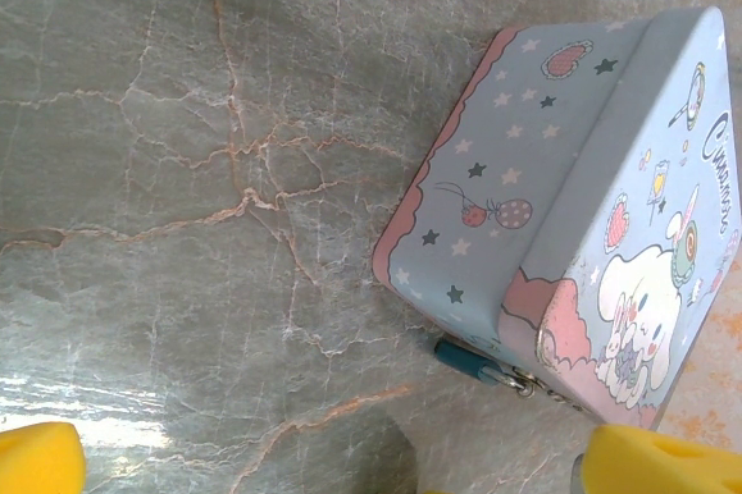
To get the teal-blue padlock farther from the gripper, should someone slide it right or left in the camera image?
Right
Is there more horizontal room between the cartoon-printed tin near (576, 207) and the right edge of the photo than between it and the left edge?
No
